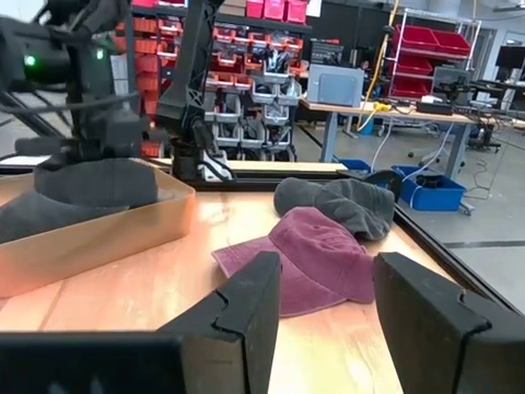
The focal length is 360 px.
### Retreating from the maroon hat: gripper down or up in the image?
up

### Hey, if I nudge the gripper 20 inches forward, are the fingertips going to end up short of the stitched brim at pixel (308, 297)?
nope

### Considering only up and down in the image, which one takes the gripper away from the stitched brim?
up

